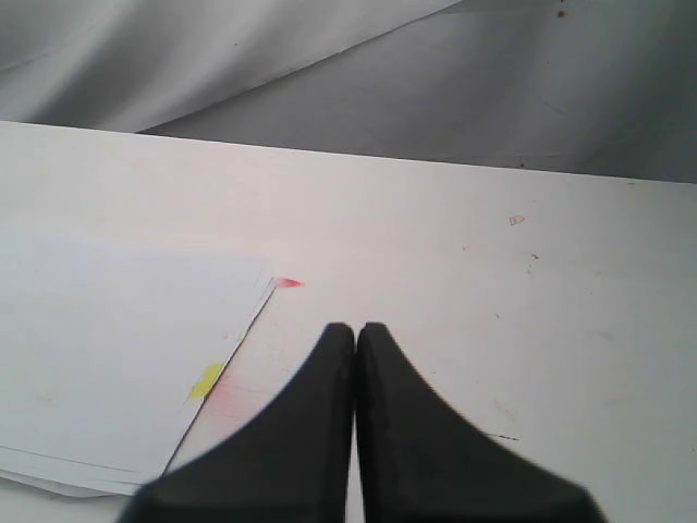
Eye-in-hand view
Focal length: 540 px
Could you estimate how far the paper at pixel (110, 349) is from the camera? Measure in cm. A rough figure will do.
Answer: 38 centimeters
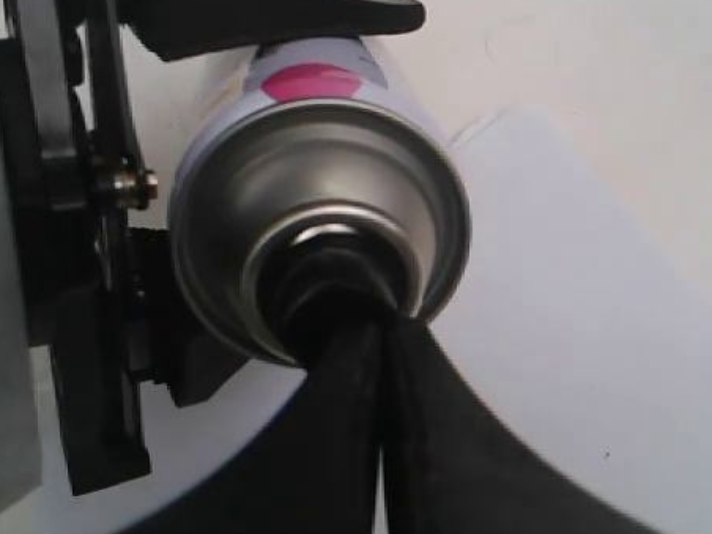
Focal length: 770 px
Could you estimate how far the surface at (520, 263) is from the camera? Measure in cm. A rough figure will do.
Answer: 27 centimeters
